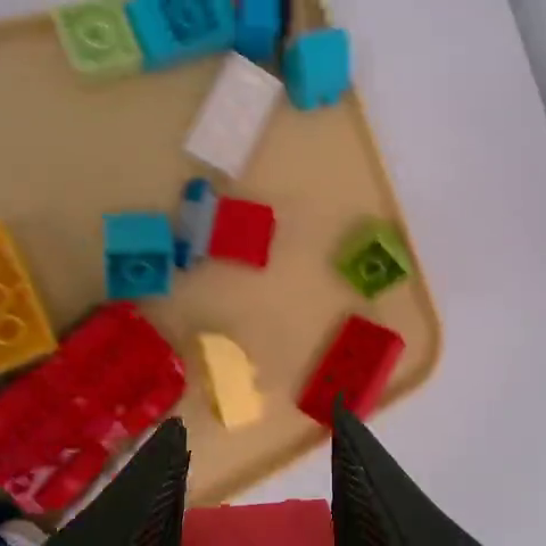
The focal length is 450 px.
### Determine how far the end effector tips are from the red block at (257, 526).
0.017 metres

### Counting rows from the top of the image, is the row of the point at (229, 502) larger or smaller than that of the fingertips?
larger

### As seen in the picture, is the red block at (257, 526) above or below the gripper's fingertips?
below

